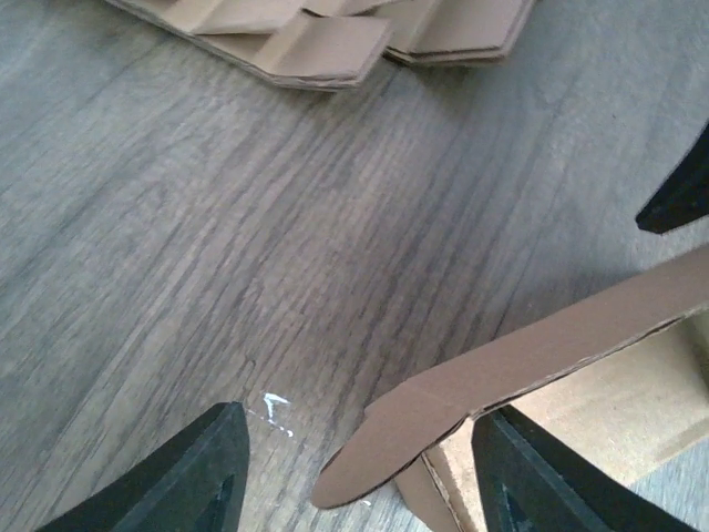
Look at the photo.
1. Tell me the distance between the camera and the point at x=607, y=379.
about 13.0 cm
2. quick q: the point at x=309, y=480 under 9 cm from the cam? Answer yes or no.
no
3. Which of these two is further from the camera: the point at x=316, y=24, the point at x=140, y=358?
the point at x=316, y=24
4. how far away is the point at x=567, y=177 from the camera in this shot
about 26.6 cm
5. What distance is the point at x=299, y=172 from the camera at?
about 24.8 cm
